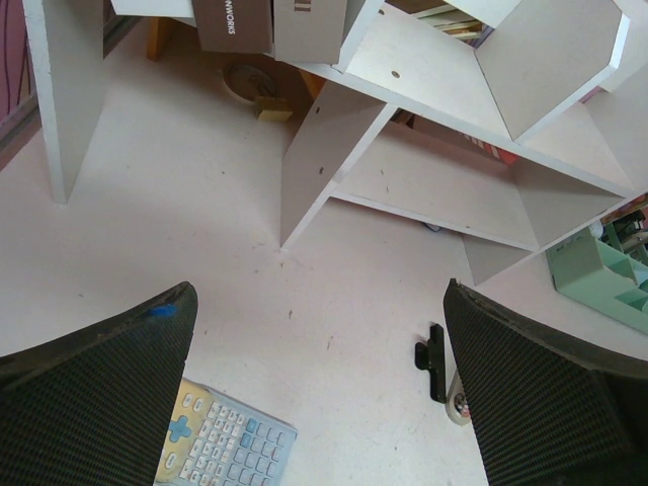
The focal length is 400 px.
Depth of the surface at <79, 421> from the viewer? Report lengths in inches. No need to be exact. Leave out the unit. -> 3
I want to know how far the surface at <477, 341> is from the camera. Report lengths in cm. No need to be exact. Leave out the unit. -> 12
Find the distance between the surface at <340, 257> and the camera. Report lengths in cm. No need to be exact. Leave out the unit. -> 53
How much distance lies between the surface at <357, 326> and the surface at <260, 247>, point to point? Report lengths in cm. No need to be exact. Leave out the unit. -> 15
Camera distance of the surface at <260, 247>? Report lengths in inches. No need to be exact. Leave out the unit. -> 19
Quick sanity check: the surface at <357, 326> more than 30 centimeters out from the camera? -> yes
